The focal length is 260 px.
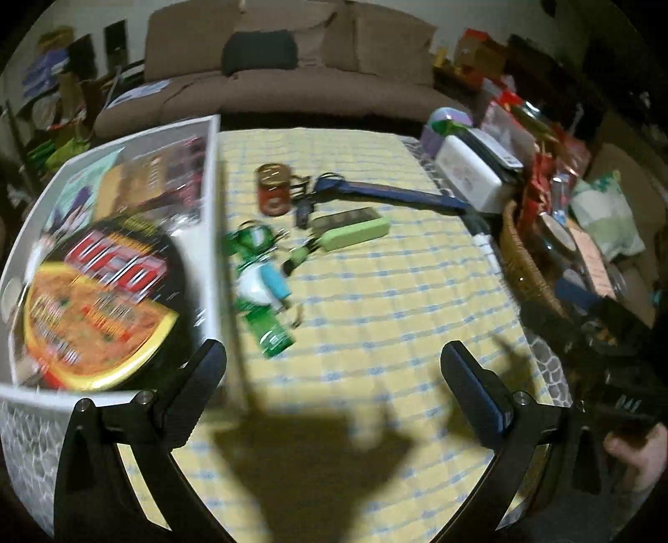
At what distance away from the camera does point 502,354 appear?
0.269 meters

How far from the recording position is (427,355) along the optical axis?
261 mm

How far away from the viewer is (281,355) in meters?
0.240

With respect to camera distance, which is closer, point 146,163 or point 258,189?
point 146,163

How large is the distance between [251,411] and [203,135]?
0.378 meters

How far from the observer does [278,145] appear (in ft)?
1.540

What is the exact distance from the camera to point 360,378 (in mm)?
237

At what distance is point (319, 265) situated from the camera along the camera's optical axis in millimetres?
312

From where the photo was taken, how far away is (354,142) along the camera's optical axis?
0.522m

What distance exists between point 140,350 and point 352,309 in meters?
0.215

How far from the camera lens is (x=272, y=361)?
0.771 feet

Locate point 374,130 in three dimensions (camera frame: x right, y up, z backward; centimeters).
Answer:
(18.7, 62.0, -101.7)

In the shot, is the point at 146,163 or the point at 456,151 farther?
the point at 456,151

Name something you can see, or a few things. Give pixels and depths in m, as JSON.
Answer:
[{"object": "green keychain clutter", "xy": [261, 288], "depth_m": 0.259}, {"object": "white box", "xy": [211, 176], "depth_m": 0.227}]

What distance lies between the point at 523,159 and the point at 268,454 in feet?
1.895

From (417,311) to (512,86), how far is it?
7.684 ft

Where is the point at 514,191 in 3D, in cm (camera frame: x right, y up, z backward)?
(33.5, 14.4, -37.4)

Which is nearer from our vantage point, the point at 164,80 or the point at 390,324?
the point at 390,324
